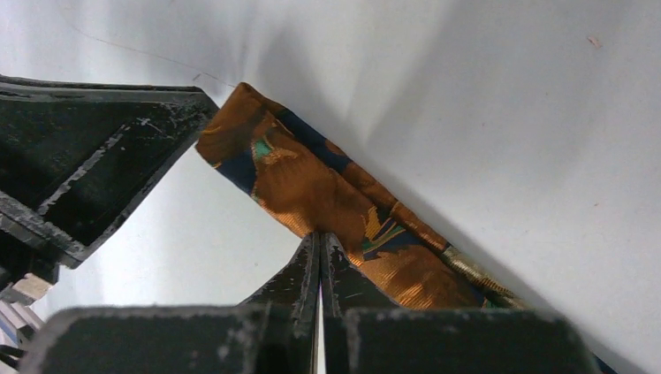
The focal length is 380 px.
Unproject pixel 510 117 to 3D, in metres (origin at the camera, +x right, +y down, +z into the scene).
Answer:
(0.059, -0.023, 0.126)

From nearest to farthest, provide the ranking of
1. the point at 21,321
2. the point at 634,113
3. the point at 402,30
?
the point at 634,113 → the point at 402,30 → the point at 21,321

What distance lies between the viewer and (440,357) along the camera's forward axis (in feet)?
0.102

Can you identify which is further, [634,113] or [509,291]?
[509,291]

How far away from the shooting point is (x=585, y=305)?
0.422 ft

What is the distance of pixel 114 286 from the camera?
28.4 centimetres

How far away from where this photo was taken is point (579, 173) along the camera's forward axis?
12.0cm

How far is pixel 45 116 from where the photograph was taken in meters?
0.130

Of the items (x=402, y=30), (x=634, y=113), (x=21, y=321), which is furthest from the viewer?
(x=21, y=321)

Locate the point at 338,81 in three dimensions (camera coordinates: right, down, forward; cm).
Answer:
(0.3, -4.2, 15.2)

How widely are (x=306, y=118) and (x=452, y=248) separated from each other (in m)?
0.080

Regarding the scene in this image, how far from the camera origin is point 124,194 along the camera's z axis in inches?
5.84

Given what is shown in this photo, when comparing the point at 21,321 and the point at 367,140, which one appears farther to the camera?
the point at 21,321

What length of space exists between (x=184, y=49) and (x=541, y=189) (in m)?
0.170

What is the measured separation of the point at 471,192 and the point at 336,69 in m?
0.070

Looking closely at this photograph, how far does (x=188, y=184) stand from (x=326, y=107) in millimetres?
100

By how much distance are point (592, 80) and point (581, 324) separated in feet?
0.267

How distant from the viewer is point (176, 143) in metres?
0.157

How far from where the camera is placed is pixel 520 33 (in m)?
0.119

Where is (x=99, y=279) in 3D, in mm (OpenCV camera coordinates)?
(-183, 73, 293)

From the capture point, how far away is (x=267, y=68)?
0.167m

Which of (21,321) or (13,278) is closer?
(13,278)

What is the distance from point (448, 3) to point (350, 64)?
0.040 metres
